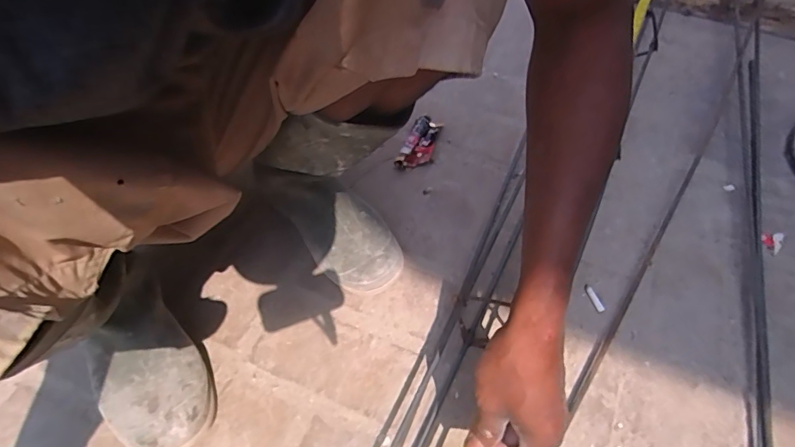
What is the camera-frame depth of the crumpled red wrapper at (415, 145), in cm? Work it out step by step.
Edge pixels: (427, 115), (399, 168)
Actual size parallel to the image plane ≈ 9.3 cm
Size in pixels = √((427 − 399)² + (168 − 115)²) = 60 px
Focal length ≈ 470 px
Depth = focal length × actual size / size in pixels = 470 × 9.3 / 60 = 72.8 cm
